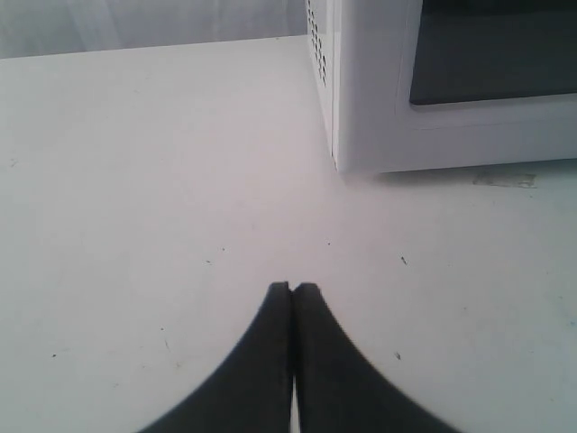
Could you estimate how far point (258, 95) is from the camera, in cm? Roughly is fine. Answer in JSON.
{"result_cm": 55}

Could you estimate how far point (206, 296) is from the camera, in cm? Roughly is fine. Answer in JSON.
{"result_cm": 30}

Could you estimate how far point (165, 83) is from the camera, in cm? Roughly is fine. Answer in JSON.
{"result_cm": 59}

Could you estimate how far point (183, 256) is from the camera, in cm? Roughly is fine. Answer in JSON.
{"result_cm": 33}

